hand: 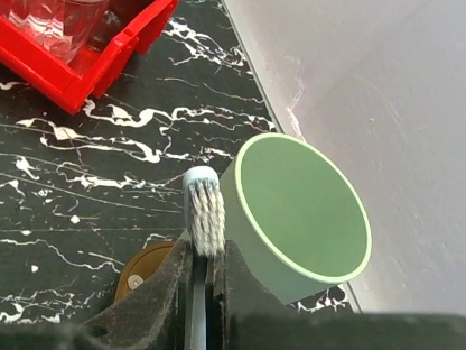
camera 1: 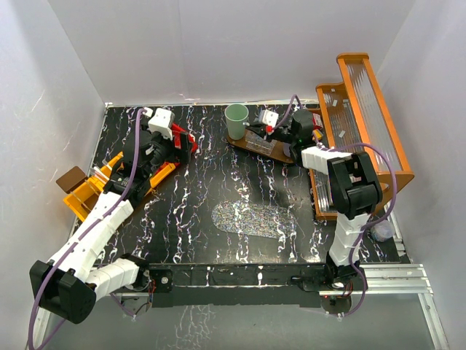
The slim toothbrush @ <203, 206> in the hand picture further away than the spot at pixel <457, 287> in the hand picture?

no

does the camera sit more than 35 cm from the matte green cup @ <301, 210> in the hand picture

no

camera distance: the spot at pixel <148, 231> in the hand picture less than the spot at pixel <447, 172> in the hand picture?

yes

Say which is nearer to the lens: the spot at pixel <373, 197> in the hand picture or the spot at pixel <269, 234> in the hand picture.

The spot at pixel <269, 234> in the hand picture.

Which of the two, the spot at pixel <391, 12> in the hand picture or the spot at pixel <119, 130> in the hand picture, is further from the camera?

The more distant is the spot at pixel <391, 12> in the hand picture.

